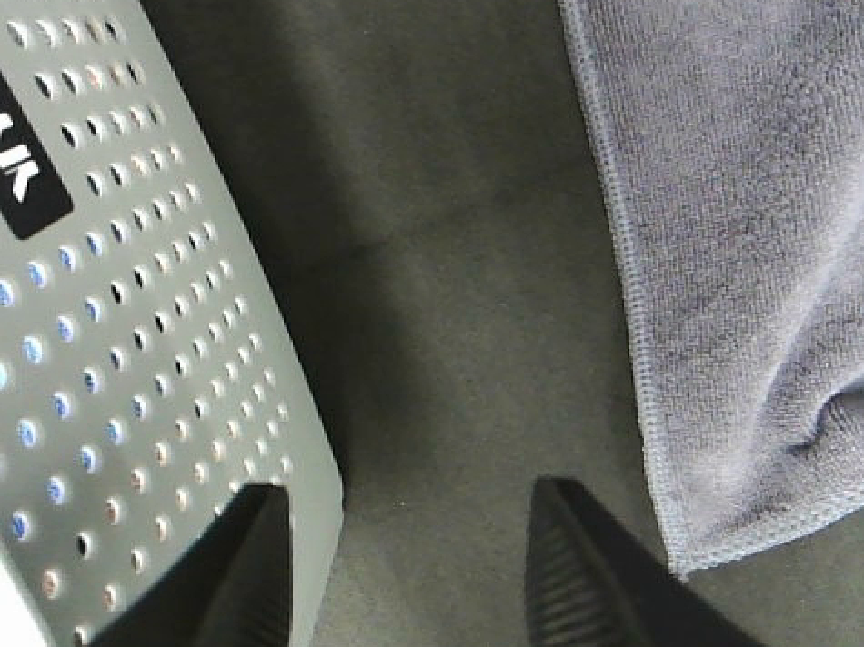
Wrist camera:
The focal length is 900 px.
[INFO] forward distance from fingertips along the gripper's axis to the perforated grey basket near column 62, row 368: 3.4 cm
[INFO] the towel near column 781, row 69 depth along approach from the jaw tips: 12.9 cm
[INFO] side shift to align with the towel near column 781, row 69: Right by 9.6 cm
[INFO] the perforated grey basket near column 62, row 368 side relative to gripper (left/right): Left
